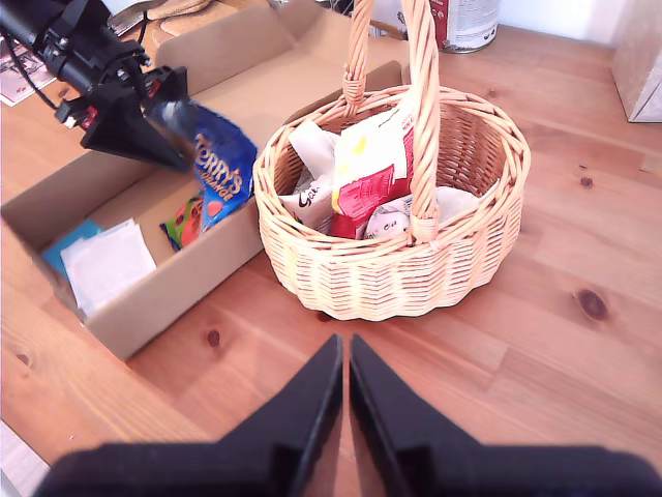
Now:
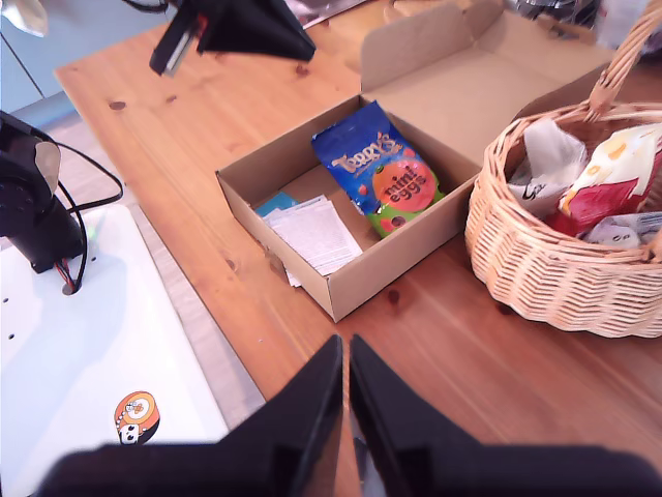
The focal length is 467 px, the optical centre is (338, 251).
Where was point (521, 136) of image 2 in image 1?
[288, 143]
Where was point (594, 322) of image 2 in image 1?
[396, 308]
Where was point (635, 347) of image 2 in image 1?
[443, 316]
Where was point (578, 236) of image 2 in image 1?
[359, 231]
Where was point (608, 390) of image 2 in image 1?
[429, 366]
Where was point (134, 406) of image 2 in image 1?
out of view
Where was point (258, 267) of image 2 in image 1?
[56, 351]
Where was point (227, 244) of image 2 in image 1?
[13, 335]
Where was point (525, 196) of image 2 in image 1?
[301, 204]
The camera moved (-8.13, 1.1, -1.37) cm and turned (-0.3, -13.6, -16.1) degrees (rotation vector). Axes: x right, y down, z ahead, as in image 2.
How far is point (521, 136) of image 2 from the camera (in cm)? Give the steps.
In image 1: (288, 143)
Lens distortion: small
With the camera's turn undone = (288, 143) rotated by (0.3, 13.6, 16.1) degrees = (431, 145)
Shift in x = 431 - 521 = -90 px
Pixels from centre = 431 - 338 = 93 px
Depth = (focal length * move right - pixels from centre * move ahead) / shift = (467 * (-8.13) - 93 * (-1.37)) / (-90) = (-3796.71 - (-127.41)) / (-90) = -3669.3 / (-90) = 40.8 cm
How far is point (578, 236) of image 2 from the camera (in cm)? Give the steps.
In image 1: (359, 231)
Lens distortion: small
With the camera's turn undone = (359, 231) rotated by (0.3, 13.6, 16.1) degrees = (477, 251)
Shift in x = 477 - 578 = -101 px
Pixels from centre = 477 - 338 = 139 px
Depth = (focal length * move right - pixels from centre * move ahead) / shift = (467 * (-8.13) - 139 * (-1.37)) / (-101) = (-3796.71 - (-190.43)) / (-101) = -3606.28 / (-101) = 35.7 cm
